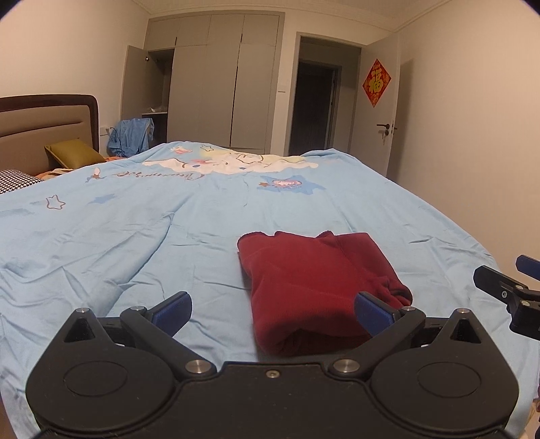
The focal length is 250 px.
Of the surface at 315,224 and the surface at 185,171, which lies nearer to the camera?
the surface at 315,224
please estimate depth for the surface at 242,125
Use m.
~2.735 metres
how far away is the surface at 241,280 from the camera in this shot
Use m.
~0.389 metres
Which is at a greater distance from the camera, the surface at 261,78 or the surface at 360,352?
the surface at 261,78
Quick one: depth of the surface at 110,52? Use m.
~1.698 metres
